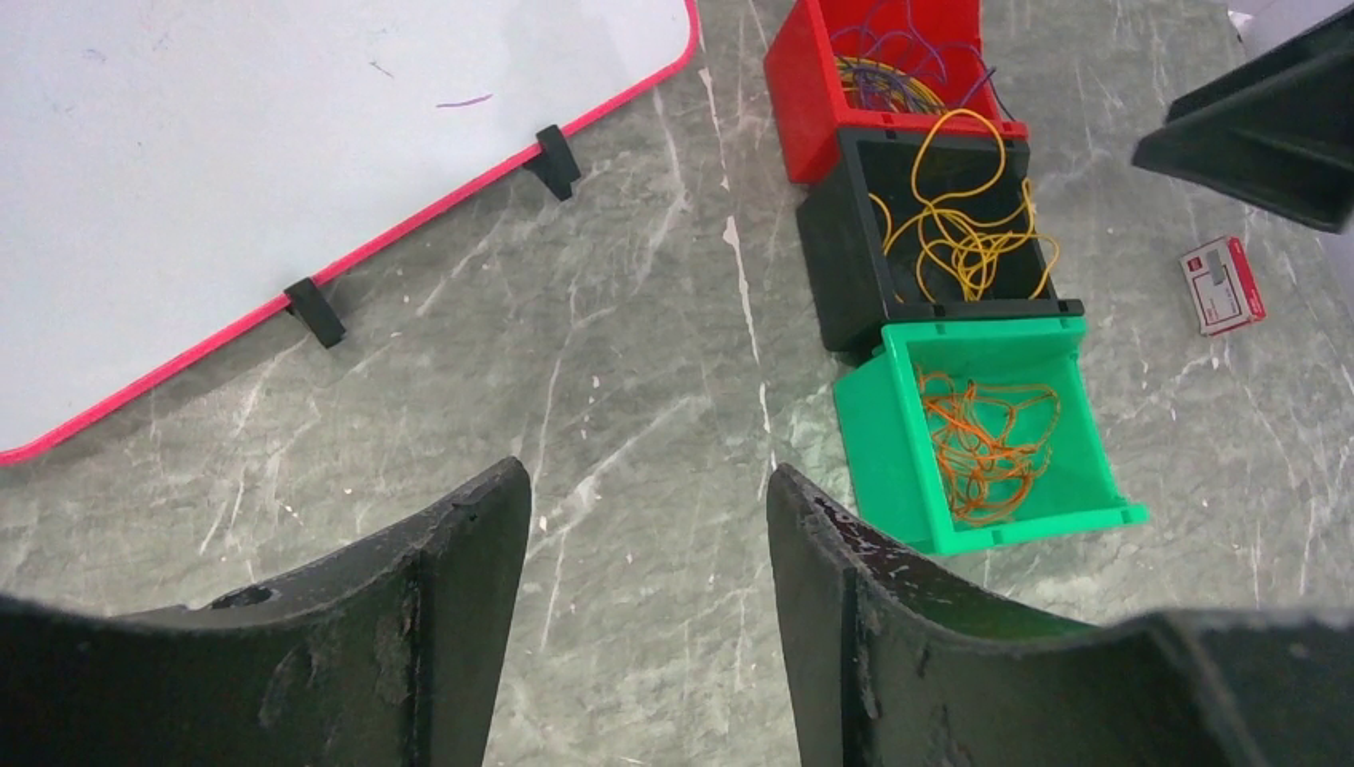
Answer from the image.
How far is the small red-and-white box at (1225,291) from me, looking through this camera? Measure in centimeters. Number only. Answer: 53.4
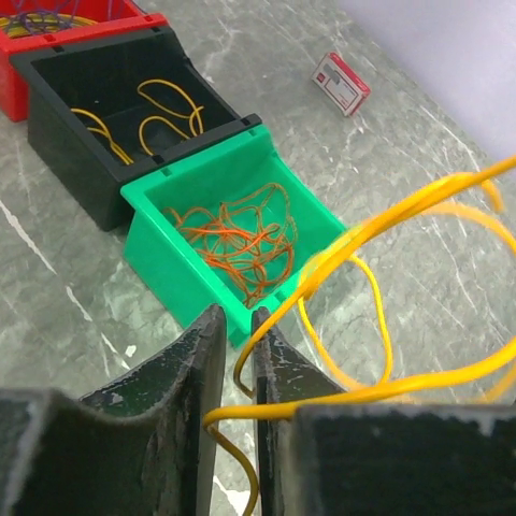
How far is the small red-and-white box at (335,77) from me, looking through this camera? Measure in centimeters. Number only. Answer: 55.8
